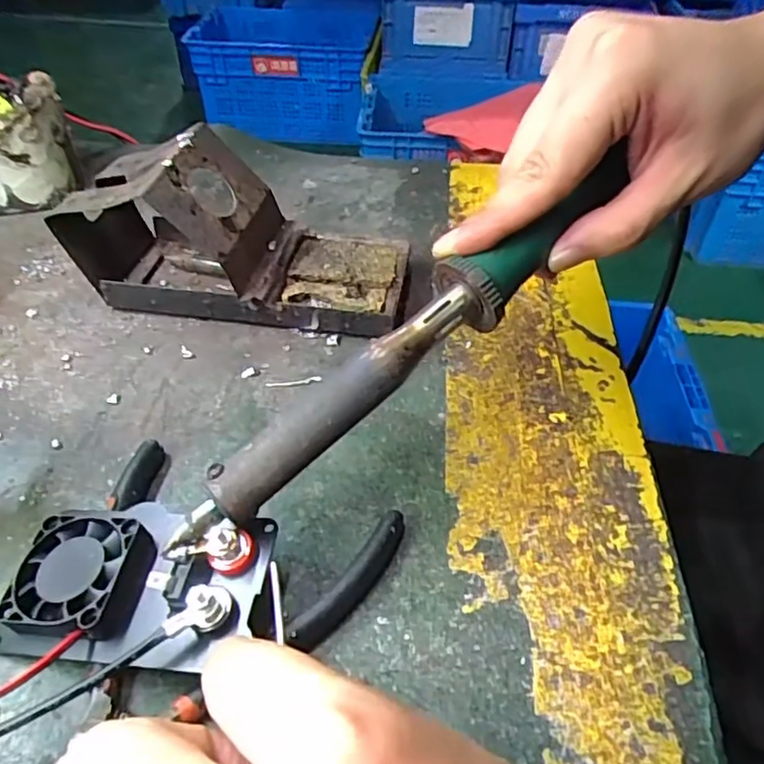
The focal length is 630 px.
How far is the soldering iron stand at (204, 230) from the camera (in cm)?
34.2
